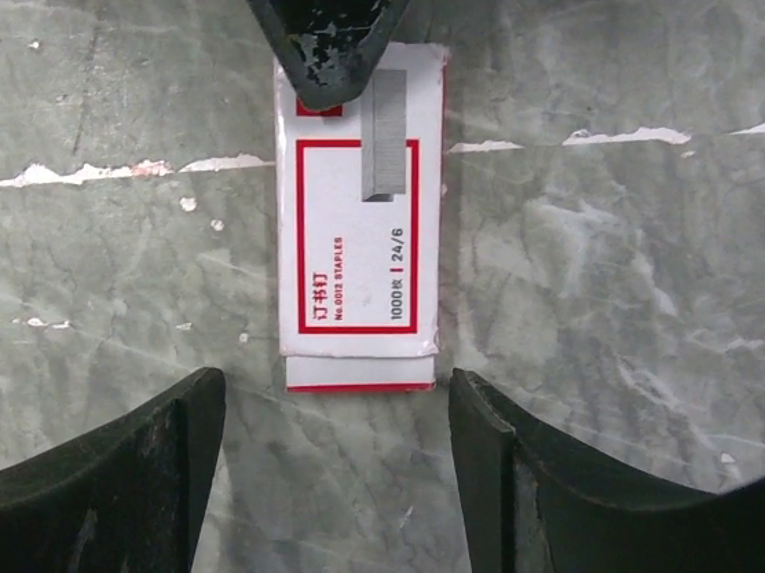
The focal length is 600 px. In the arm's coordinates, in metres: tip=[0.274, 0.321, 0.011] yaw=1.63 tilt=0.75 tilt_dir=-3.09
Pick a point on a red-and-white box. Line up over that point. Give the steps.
Red-and-white box: pixel (358, 243)
Going straight down, the gripper lands at: (335, 383)
Gap right in the picture ≈ 0.006 m
Gap up in the picture ≈ 0.035 m
Picture right, in the arm's axes = (cos(yaw), sin(yaw)) = (cos(1.63), sin(1.63)) = (-0.059, 0.998)
Picture up, in the arm's axes = (-sin(yaw), cos(yaw)) = (-0.998, -0.059)
Move = gap right * picture right + gap up * picture up = 0.006 * (-0.059, 0.998) + 0.035 * (-0.998, -0.059) = (-0.035, 0.004) m
Goal = tip + move = (0.274, 0.321) + (-0.035, 0.004) = (0.239, 0.325) m
Distance to move = sqrt((-0.035)^2 + 0.004^2) = 0.035 m
Lined up already (within 0.02 m)? 0.035 >= 0.02, so no
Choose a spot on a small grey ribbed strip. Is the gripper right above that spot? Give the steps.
Small grey ribbed strip: pixel (383, 99)
Going straight down, the gripper lands at: (335, 383)
Gap right in the picture ≈ 0.011 m
Gap up in the picture ≈ 0.065 m
Picture right, in the arm's axes = (cos(yaw), sin(yaw)) = (cos(1.63), sin(1.63)) = (-0.059, 0.998)
Picture up, in the arm's axes = (-sin(yaw), cos(yaw)) = (-0.998, -0.059)
Move = gap right * picture right + gap up * picture up = 0.011 * (-0.059, 0.998) + 0.065 * (-0.998, -0.059) = (-0.066, 0.007) m
Goal = tip + move = (0.274, 0.321) + (-0.066, 0.007) = (0.208, 0.328) m
Distance to move = sqrt((-0.066)^2 + 0.007^2) = 0.066 m
Lined up (within 0.02 m)? 0.066 >= 0.02, so no
